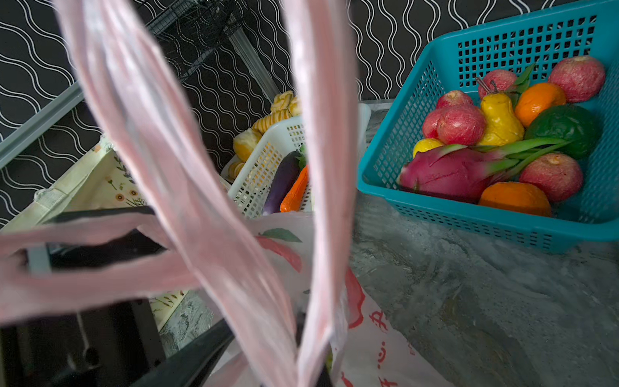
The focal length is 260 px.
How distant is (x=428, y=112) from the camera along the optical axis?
477mm

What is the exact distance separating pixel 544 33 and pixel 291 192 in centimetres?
47.1

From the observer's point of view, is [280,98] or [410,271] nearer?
[410,271]

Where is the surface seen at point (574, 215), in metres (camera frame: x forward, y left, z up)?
(0.308, -0.299, -0.022)

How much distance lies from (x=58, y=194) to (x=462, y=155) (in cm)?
70.6

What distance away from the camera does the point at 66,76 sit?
504mm

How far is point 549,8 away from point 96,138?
0.869 m

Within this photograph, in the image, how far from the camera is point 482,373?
11.01 inches

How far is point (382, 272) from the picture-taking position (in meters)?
0.388

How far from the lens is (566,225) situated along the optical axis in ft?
0.742

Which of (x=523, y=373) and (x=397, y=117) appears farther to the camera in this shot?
(x=397, y=117)

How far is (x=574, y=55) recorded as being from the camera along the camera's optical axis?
0.395m

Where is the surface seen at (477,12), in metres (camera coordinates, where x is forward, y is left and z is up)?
(0.434, -0.281, 0.286)

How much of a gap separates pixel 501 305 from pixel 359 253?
18.3 centimetres

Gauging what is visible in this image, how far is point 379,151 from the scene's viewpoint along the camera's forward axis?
39.7cm

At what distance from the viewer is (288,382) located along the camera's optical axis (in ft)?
0.214

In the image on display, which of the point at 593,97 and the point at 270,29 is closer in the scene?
the point at 593,97

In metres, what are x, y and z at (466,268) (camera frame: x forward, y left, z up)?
(0.340, -0.199, -0.088)

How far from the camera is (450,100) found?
44.8cm

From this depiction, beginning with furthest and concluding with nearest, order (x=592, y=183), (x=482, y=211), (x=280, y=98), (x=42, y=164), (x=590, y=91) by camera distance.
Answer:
(x=280, y=98) > (x=42, y=164) > (x=590, y=91) > (x=592, y=183) > (x=482, y=211)

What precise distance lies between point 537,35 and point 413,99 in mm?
188

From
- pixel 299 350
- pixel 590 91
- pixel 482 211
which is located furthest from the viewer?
pixel 590 91

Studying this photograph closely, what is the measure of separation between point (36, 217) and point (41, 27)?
354 mm
